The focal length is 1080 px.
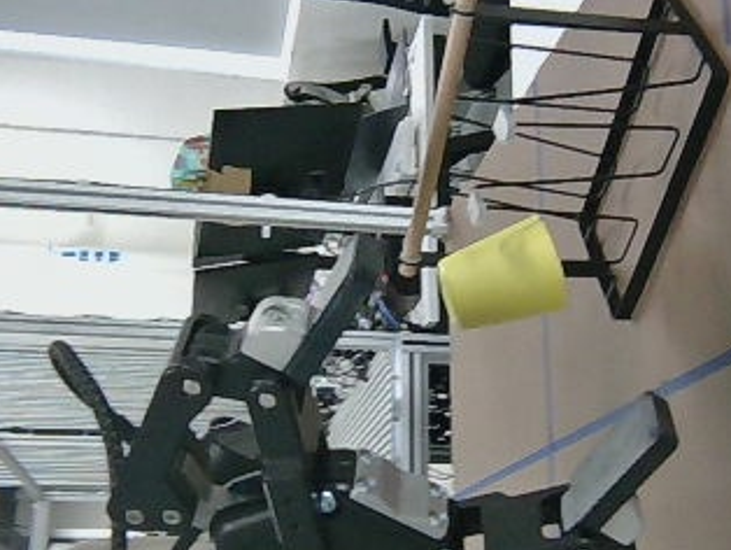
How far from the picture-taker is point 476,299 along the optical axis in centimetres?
80.3

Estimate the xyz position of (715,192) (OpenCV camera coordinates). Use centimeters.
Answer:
(23.9, -5.7, 72.6)

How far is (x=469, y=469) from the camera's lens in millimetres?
1334

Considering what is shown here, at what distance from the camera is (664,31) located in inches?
30.51

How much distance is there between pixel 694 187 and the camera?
75.9 cm

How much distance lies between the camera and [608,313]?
35.68 inches

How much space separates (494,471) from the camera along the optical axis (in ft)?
4.028

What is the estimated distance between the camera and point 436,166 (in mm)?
837

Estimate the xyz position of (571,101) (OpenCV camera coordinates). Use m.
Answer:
(0.198, -0.166, 1.032)

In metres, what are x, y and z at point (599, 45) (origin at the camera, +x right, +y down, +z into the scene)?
(0.211, -0.207, 0.971)

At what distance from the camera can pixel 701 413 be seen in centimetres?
72.5

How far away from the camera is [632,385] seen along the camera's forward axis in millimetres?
845
